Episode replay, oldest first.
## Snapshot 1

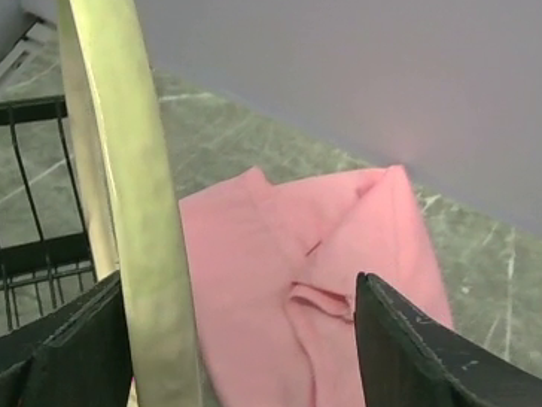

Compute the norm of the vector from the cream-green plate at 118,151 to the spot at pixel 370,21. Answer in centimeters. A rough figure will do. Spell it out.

Forty-two centimetres

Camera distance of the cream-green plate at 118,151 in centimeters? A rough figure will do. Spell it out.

Twelve centimetres

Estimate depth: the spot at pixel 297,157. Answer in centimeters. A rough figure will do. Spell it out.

Sixty-one centimetres

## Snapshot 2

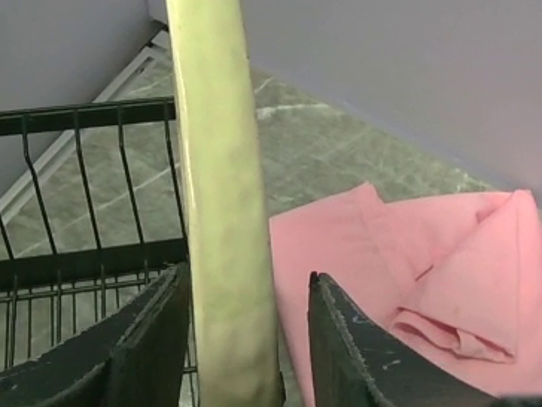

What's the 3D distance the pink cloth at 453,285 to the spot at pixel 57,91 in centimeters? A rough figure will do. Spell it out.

Forty-three centimetres

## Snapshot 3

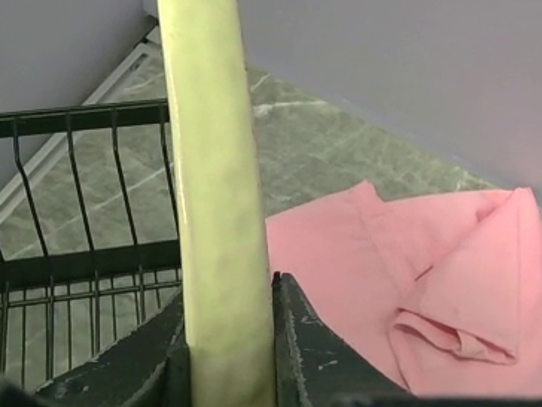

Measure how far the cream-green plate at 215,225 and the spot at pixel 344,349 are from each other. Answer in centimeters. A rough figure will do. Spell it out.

Three centimetres

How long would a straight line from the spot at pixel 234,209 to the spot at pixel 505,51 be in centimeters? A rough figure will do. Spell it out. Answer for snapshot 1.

Twenty-seven centimetres

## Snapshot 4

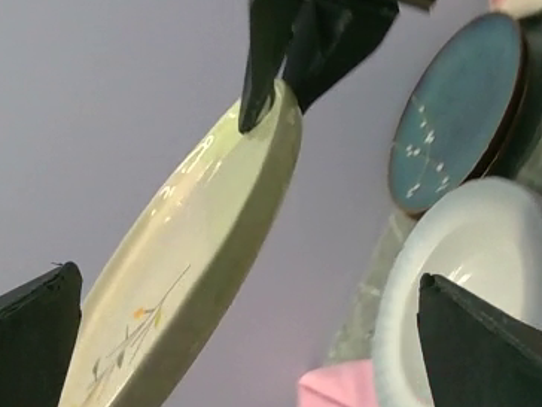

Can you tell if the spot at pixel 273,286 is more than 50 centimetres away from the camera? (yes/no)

Yes

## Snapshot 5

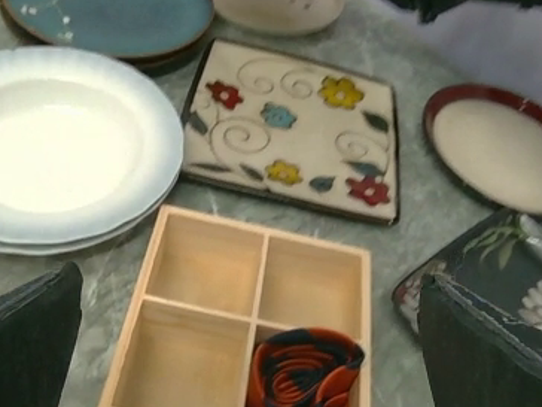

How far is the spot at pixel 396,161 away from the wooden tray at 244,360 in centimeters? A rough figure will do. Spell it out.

Twenty-nine centimetres

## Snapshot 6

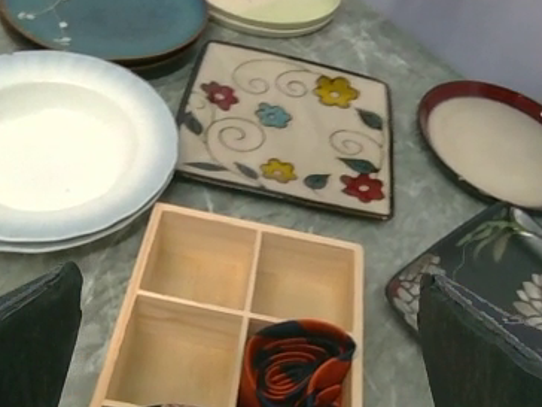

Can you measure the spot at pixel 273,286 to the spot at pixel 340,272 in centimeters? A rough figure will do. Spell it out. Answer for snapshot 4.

Nine centimetres

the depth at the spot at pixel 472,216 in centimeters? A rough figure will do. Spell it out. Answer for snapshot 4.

Forty-six centimetres

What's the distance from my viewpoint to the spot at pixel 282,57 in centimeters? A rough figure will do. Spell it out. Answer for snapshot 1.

Fifty-seven centimetres

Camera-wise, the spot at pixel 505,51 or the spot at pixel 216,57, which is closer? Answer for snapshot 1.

The spot at pixel 505,51

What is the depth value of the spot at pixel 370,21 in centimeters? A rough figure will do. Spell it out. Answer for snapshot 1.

Forty-nine centimetres

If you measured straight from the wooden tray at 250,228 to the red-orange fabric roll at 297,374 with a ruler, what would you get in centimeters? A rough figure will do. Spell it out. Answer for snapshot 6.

Eleven centimetres

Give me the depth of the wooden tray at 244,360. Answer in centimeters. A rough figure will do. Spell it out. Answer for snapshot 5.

Thirty-five centimetres

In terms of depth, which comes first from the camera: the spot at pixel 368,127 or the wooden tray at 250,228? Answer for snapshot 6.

The wooden tray at 250,228

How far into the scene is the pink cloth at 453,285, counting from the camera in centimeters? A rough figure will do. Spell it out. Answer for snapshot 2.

Forty-nine centimetres

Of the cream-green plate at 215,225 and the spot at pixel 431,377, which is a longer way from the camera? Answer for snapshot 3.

The spot at pixel 431,377

